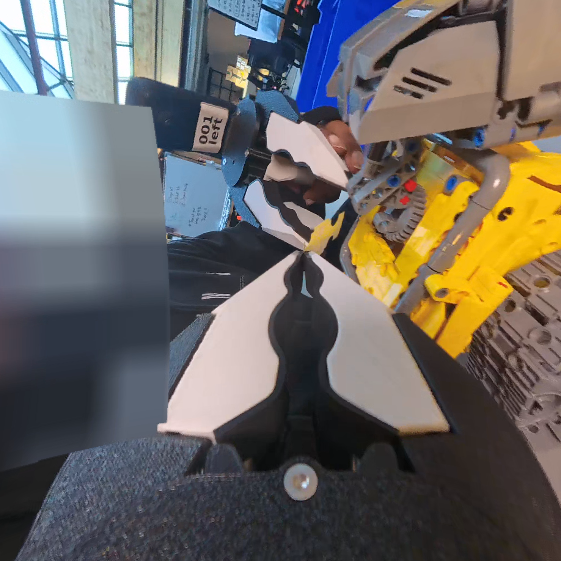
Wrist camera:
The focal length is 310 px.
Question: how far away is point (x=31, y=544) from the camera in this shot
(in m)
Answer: Looks like 0.050 m.

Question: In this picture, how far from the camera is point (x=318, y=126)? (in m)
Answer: I'd say 0.216 m.

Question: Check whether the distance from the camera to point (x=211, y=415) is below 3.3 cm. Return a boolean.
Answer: false

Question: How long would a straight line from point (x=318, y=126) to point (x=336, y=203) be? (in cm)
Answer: Looks like 30.7 cm.

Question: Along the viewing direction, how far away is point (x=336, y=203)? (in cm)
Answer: Maybe 51.5 cm.

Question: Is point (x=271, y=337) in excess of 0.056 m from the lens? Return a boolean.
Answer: true

